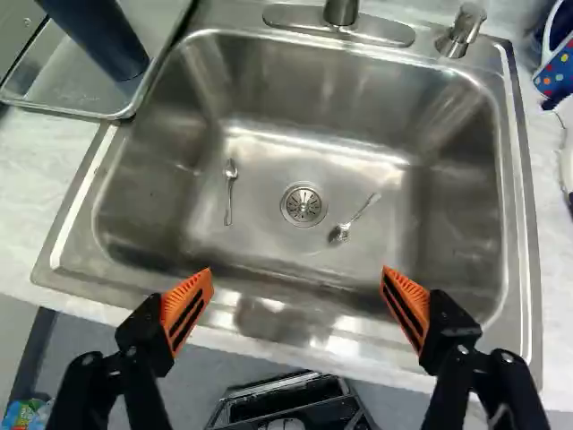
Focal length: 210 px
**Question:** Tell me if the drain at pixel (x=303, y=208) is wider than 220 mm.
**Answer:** No.

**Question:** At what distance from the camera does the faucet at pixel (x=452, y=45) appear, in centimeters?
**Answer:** About 34.0 cm.

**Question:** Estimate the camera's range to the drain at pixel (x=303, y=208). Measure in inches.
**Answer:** About 20.1 in.

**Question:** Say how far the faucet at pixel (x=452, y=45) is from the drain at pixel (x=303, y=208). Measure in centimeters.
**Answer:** About 39.0 cm.

